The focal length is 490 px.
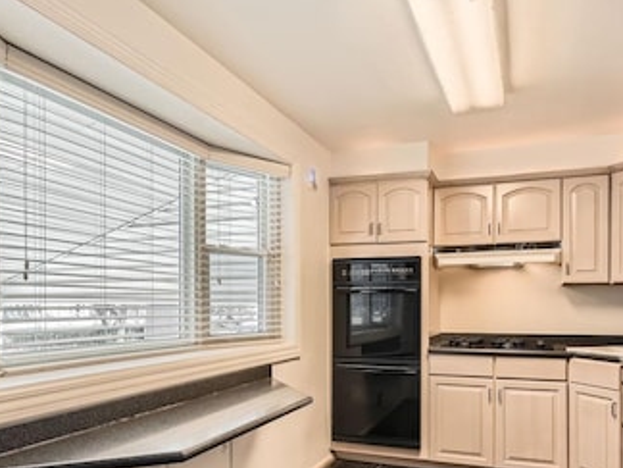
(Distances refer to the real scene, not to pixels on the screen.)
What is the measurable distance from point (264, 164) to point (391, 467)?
2333mm

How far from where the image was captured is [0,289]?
170 cm

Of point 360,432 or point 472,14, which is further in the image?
point 360,432

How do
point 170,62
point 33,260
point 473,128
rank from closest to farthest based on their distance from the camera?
point 33,260
point 170,62
point 473,128

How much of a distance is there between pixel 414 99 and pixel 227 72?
3.45 feet

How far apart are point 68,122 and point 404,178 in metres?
2.33

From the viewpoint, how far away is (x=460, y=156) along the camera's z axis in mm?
3905

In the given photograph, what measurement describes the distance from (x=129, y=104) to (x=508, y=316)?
3097mm

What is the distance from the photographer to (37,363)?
70.3 inches

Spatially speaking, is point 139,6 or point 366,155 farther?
point 366,155

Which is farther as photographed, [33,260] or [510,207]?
[510,207]

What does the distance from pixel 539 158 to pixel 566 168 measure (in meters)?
0.21

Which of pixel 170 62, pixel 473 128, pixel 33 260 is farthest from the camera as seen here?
pixel 473 128

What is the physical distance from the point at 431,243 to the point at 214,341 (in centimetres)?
186

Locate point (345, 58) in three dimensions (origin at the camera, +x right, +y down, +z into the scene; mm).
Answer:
(178, -826, 2524)

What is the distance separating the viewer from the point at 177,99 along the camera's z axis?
89.4 inches

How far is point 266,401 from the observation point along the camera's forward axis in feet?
7.18

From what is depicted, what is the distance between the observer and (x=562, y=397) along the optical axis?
303cm

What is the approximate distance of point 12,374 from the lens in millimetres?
1689

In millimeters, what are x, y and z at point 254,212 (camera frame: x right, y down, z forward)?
(-337, -109, 3145)

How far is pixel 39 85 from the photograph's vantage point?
193cm

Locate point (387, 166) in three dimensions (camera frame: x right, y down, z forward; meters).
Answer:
(0.58, -0.48, 3.74)

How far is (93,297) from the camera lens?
79.4 inches
